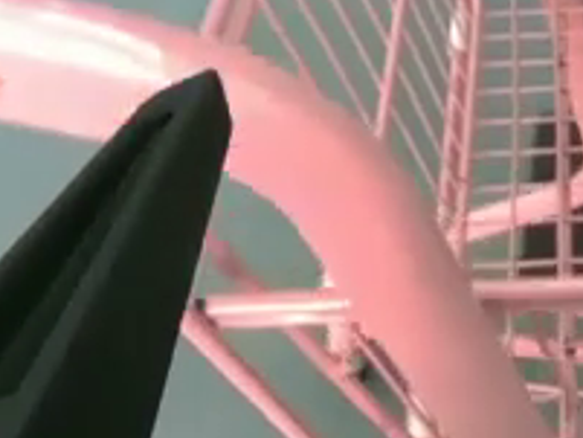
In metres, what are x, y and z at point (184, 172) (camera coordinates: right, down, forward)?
(-0.012, -0.006, 0.118)

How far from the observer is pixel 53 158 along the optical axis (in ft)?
4.51

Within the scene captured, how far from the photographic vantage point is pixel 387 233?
0.703 ft

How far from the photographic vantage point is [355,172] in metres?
0.20

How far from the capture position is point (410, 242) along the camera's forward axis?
0.22m

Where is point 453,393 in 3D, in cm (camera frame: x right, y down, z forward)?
(4.4, 4.8, 26.0)

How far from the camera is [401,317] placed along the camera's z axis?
0.768ft

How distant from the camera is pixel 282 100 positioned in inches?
7.57

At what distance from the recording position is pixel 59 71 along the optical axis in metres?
0.18

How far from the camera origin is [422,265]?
224 mm

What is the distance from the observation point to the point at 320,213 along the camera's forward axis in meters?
0.21
